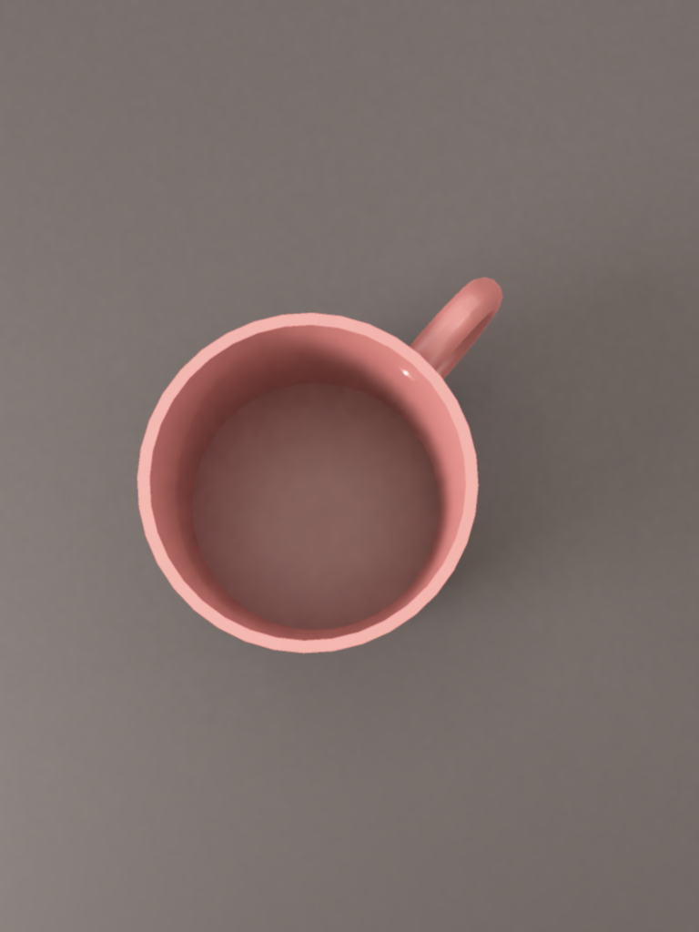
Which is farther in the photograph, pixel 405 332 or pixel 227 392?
pixel 405 332

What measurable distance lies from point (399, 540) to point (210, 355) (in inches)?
5.06

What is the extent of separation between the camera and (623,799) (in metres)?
0.50

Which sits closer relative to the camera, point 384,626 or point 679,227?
point 384,626

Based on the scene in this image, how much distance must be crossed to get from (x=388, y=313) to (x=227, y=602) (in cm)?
11.5

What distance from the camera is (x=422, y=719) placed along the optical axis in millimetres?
501

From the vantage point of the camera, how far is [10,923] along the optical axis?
0.50 meters

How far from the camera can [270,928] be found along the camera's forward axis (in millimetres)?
496

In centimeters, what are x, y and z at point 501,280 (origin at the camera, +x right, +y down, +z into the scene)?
(5.0, -6.1, 51.3)

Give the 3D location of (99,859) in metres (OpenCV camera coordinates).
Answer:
(-0.079, 0.125, 0.497)

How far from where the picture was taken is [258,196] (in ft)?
1.69

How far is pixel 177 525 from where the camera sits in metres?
0.45

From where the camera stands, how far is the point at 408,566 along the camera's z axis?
0.50 meters

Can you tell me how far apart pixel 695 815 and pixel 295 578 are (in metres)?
0.15

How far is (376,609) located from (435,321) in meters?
0.12

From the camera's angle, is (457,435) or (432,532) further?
(432,532)

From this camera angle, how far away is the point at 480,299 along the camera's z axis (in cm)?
41.7
